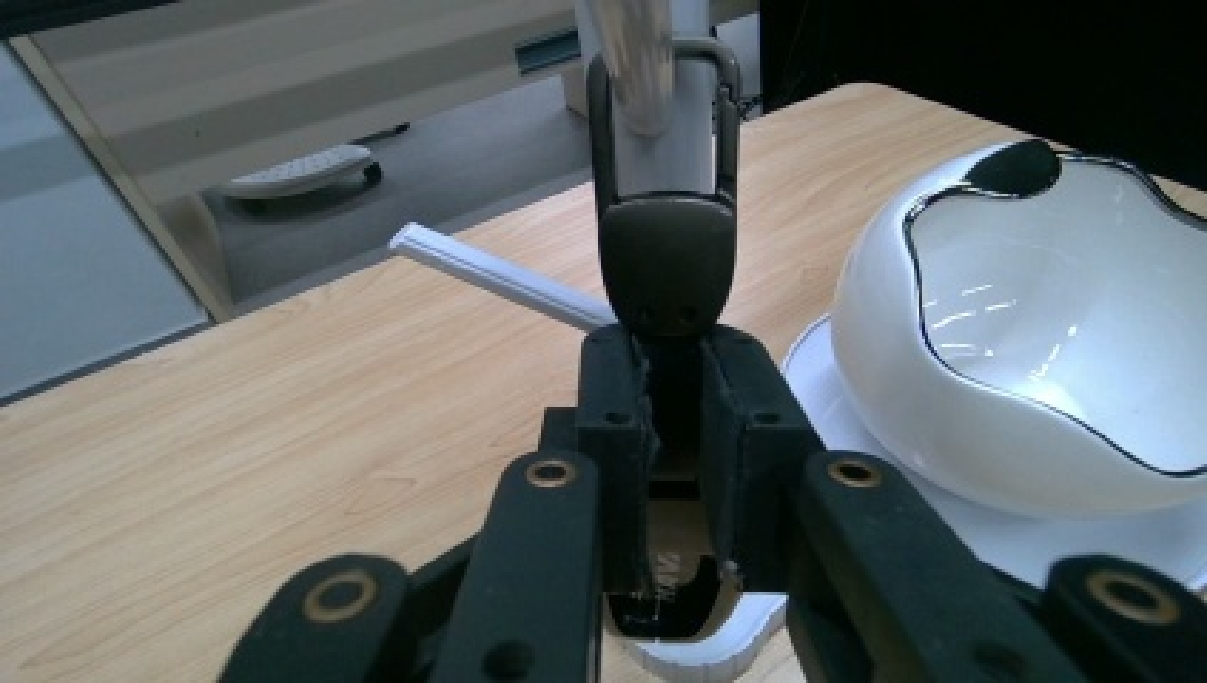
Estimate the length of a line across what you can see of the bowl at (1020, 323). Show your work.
True span ≈ 12.0 cm
Edges: (1019, 143), (1019, 510)
Span in pixels = 510 - 143 = 367 px
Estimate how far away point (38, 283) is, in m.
1.129
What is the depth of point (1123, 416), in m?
0.232
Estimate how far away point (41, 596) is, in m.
0.259
